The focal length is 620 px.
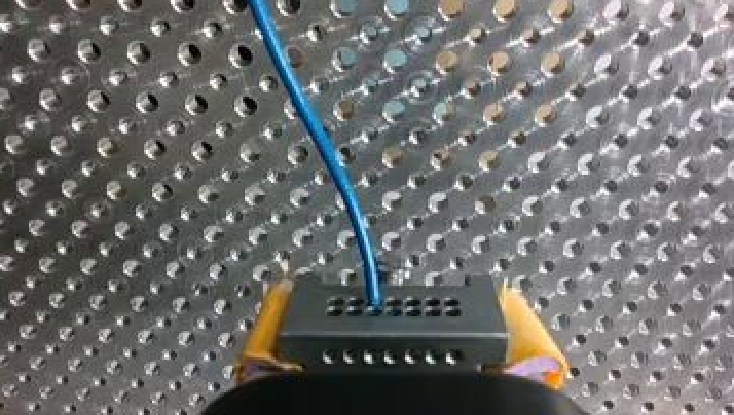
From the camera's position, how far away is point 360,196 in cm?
26.7

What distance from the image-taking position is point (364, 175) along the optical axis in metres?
0.27

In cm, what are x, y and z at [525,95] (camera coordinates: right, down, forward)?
(6.2, -4.4, 24.3)

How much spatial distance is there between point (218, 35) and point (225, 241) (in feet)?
0.30

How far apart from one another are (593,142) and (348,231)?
0.360 feet

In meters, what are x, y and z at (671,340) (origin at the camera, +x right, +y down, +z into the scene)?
(0.144, 0.063, 0.289)

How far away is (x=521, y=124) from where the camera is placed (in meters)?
0.25

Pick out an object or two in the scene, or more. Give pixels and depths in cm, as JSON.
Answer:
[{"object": "perforated table", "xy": [615, 161], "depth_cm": 25.2}]

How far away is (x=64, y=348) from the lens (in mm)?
317

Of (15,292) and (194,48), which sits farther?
(15,292)

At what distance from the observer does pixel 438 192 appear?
0.26 meters

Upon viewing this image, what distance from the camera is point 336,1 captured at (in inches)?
9.17

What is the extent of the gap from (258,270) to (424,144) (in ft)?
0.33

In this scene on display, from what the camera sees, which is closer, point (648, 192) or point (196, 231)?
point (648, 192)

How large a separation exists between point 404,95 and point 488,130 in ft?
0.12

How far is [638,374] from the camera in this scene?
0.979 feet

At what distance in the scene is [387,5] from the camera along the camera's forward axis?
23.2 centimetres
